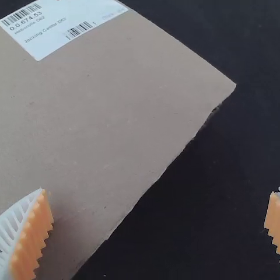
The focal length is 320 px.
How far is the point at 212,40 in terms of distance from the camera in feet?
1.14

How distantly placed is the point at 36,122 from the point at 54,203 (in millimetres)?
48

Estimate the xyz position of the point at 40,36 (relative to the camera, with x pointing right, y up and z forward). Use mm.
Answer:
(-70, 72, 202)

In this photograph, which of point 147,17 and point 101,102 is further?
point 147,17

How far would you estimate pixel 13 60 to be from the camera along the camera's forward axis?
0.19 meters

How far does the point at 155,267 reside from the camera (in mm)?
221

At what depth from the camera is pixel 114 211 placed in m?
0.16

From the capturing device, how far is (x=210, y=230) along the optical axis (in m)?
0.25

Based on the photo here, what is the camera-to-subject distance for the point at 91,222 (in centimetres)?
15.6

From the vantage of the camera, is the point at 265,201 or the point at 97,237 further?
the point at 265,201

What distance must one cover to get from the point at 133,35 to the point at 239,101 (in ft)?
0.50

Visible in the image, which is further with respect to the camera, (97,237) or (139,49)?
(139,49)

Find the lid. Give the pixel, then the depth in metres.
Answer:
(89, 116), 0.182 metres

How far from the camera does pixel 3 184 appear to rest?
0.15 meters

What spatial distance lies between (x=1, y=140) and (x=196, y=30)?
10.25 inches

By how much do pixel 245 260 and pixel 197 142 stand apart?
0.12 metres

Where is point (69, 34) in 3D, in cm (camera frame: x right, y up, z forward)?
(-5.0, 7.4, 20.8)

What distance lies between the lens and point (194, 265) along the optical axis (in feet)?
0.77
